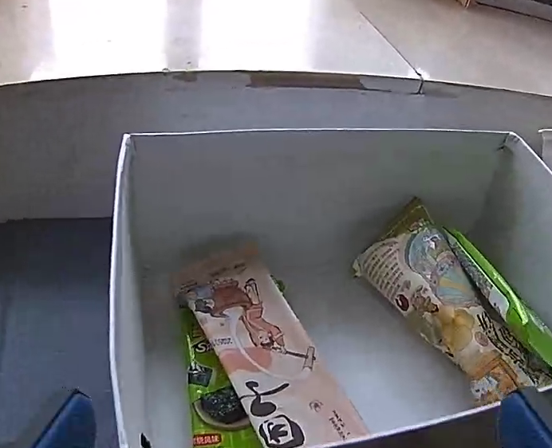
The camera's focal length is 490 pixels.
lens-to-pixel column 498, row 202 distance - 369 mm
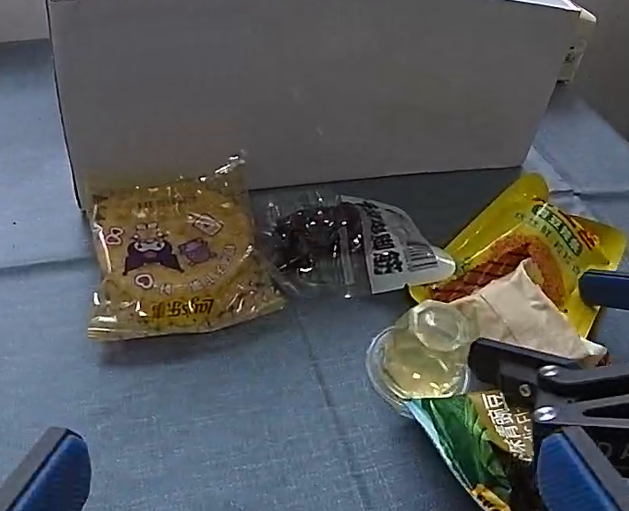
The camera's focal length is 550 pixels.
lens-to-pixel column 190, row 13 distance - 215 mm
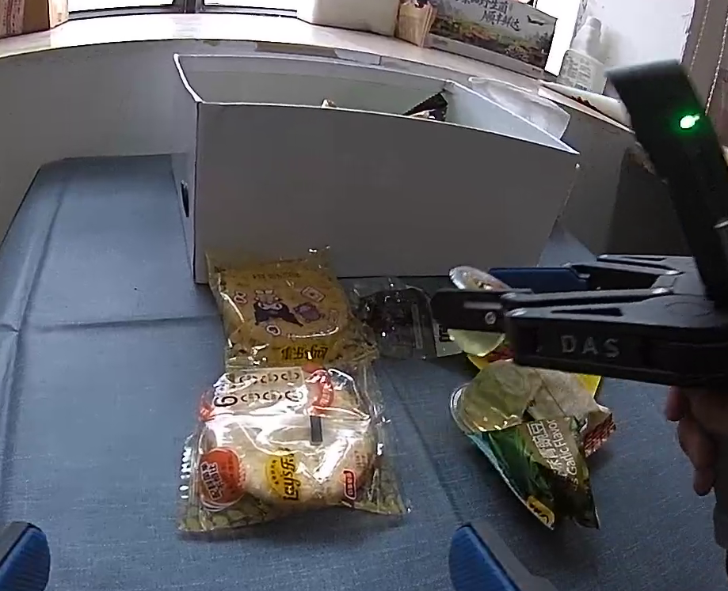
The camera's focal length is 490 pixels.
lens-to-pixel column 469, row 388 distance - 265 mm
